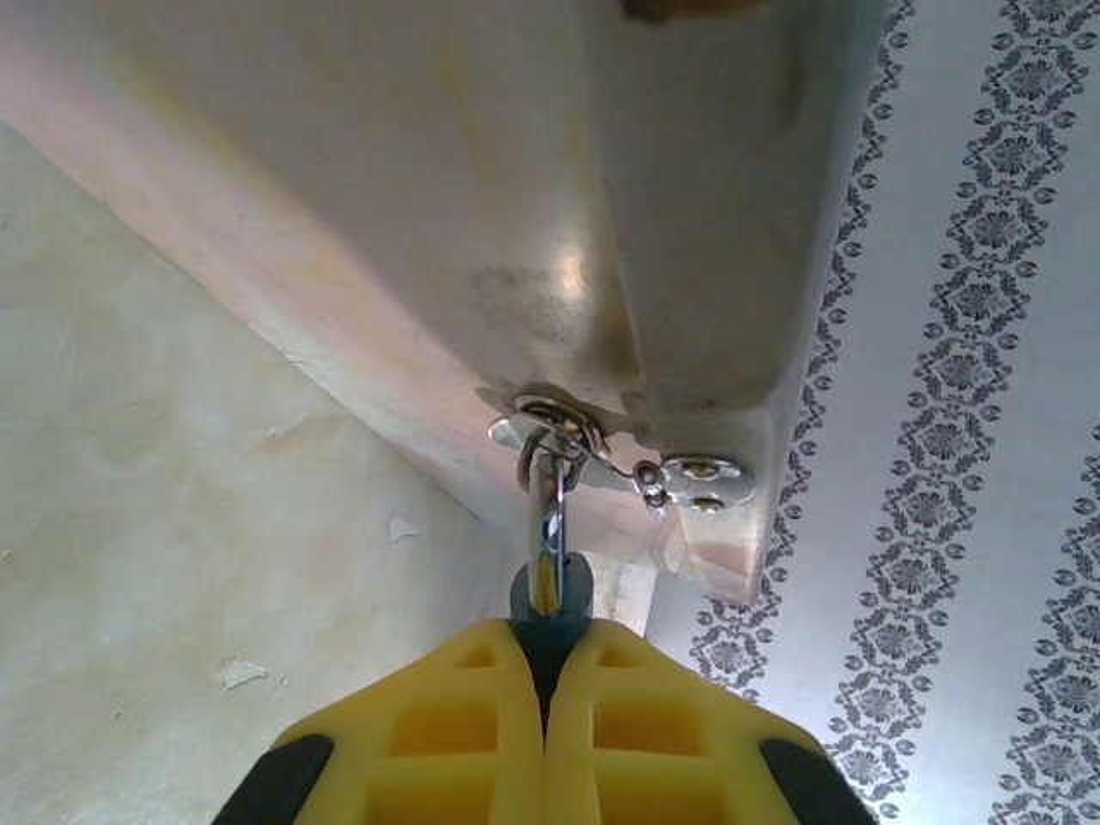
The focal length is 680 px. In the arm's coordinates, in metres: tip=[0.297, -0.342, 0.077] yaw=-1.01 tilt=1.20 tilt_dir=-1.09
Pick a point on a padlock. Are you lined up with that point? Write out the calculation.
Padlock: pixel (552, 605)
Going straight down, the gripper lands at: (207, 554)
Gap right in the picture ≈ 0.001 m
Gap up in the picture ≈ 0.010 m (measured in the arm's xy plane; from this camera angle, the point appears below the landing spot)
Picture right, in the arm's axes = (cos(yaw), sin(yaw)) = (cos(-1.01), sin(-1.01)) = (0.532, -0.847)
Picture up, in the arm's axes = (-sin(yaw), cos(yaw)) = (0.847, 0.532)
Move = gap right · picture right + gap up · picture up = 0.001 · (0.532, -0.847) + 0.010 · (0.847, 0.532) = (0.009, 0.004) m
New position = tip + move = (0.297, -0.342) + (0.009, 0.004) = (0.306, -0.338) m
Distance to move = √(0.009² + 0.004²) = 0.010 m
Lined up (within 0.02 m)? 0.010 < 0.02, so yes
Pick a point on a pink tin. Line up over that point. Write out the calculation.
Pink tin: pixel (430, 189)
Going straight down, the gripper lands at: (207, 554)
Gap right in the picture ≈ -0.006 m (measured in the arm's xy plane; from this camera angle, the point appears right of the landing spot)
Gap up in the picture ≈ 0.064 m
Picture right, in the arm's axes = (cos(yaw), sin(yaw)) = (cos(-1.01), sin(-1.01)) = (0.532, -0.847)
Picture up, in the arm's axes = (-sin(yaw), cos(yaw)) = (0.847, 0.532)
Move = gap right · picture right + gap up · picture up = -0.006 · (0.532, -0.847) + 0.064 · (0.847, 0.532) = (0.051, 0.039) m
New position = tip + move = (0.297, -0.342) + (0.051, 0.039) = (0.348, -0.303) m
Distance to move = √(0.051² + 0.039²) = 0.064 m
Lined up to begin with (within 0.02 m)? 0.064 ≥ 0.02, so no
